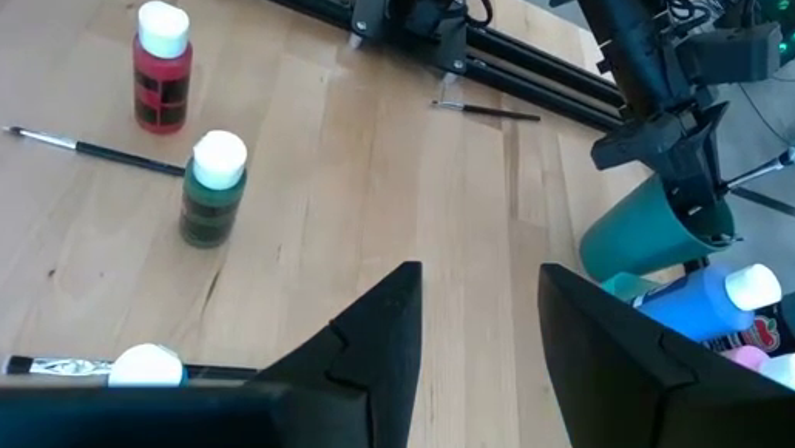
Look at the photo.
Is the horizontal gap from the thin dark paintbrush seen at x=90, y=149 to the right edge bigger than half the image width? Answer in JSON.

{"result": "yes"}

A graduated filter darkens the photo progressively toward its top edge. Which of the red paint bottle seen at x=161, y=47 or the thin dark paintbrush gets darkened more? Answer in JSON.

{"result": "the red paint bottle"}

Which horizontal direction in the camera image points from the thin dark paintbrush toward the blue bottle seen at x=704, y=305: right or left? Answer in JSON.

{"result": "right"}

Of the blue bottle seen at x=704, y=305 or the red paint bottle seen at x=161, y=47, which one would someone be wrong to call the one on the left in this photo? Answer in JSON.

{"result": "the blue bottle"}

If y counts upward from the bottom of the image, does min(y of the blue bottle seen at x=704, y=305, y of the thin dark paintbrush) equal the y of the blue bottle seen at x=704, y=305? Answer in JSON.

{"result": "yes"}

